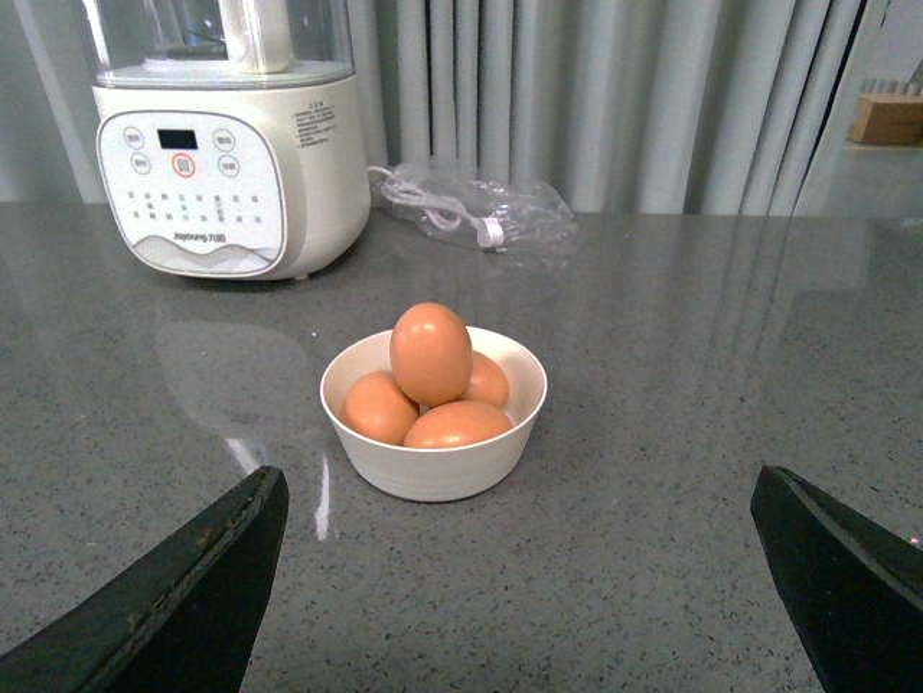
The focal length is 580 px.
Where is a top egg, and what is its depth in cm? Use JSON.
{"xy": [430, 354], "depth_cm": 27.8}
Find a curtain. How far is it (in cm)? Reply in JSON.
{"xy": [649, 101], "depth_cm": 66.1}
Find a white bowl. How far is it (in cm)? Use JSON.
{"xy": [434, 468], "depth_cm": 26.2}
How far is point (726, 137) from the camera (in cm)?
66.8
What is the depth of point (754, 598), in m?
0.24
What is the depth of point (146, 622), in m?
0.07
